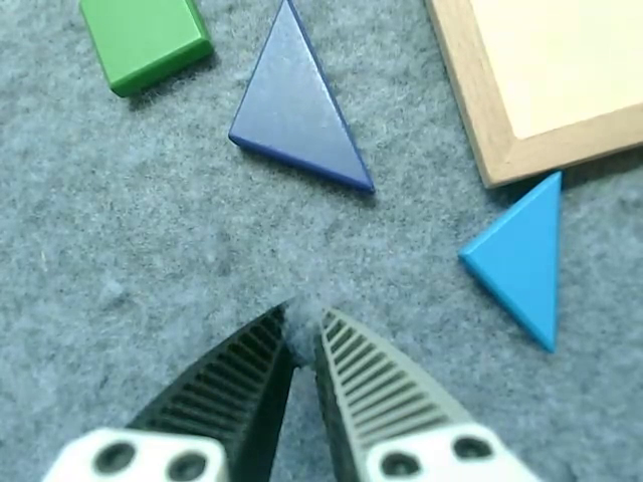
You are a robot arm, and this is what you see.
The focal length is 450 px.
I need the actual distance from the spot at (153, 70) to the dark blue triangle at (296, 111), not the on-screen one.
4.9 cm
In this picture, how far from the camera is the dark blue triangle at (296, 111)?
13.1 cm
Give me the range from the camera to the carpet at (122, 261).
14.5 cm
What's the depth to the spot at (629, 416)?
11.8 cm
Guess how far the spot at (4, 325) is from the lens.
15.0 cm
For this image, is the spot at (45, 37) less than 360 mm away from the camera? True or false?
true
